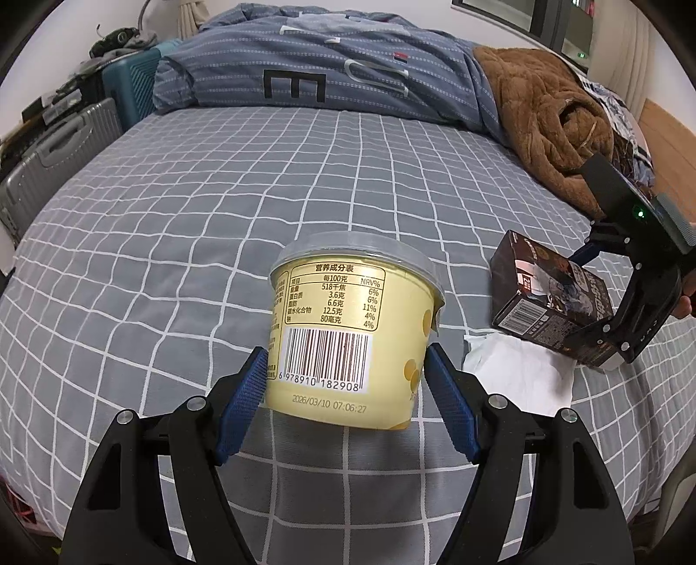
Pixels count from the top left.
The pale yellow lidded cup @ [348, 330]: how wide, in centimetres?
Roughly 6.2 cm.
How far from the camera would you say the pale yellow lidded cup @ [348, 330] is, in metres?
Roughly 0.087 m.
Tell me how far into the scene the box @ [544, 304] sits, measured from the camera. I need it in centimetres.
Roughly 16.7 cm.
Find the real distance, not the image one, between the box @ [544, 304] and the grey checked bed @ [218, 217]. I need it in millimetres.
Roughly 315 mm.
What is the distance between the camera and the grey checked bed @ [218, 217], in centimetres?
Roughly 25.4 cm.
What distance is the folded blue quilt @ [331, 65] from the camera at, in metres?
Roughly 0.468 m.
